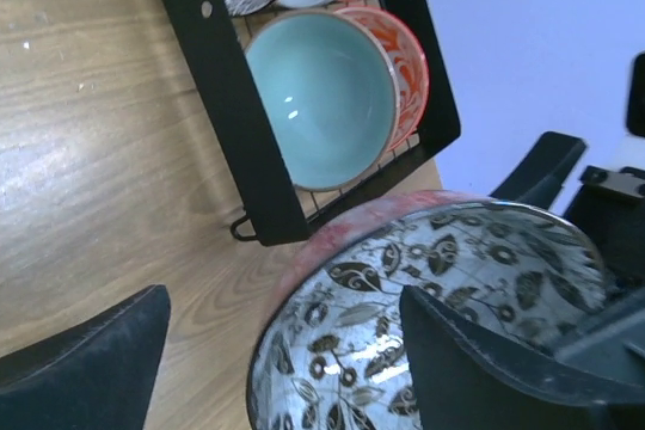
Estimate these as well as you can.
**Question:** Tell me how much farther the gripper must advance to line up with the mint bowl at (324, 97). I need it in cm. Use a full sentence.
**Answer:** In the gripper's forward direction, the gap from the tips to the mint bowl at (324, 97) measures 21.1 centimeters.

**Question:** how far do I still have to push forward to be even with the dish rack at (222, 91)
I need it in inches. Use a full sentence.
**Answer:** Along where the gripper points, the separation between its tips and the dish rack at (222, 91) is 7.0 inches.

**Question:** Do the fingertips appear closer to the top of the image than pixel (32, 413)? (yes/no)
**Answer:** Yes.

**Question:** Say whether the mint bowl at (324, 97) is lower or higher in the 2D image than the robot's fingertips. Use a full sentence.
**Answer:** The mint bowl at (324, 97) is higher in the 2D image.

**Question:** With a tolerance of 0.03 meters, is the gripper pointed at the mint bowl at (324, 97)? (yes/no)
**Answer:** No.

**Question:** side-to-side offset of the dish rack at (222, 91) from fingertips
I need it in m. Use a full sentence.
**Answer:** The side offset from the fingertips to the dish rack at (222, 91) works out to 0.044 meters left.

